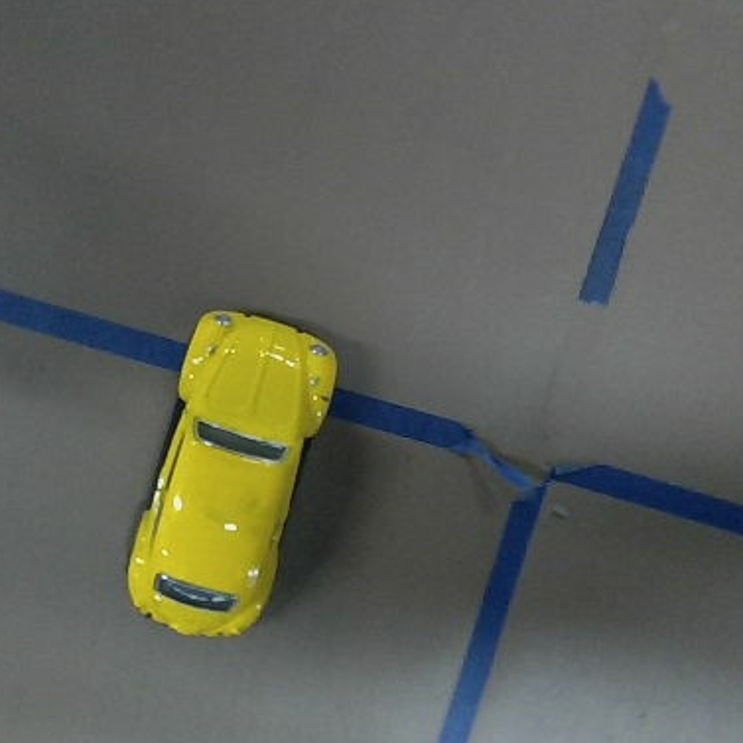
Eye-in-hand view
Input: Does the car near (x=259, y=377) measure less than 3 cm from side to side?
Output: No
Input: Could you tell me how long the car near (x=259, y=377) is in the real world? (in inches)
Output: 4.1 in
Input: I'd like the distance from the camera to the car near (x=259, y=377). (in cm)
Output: 28.1 cm
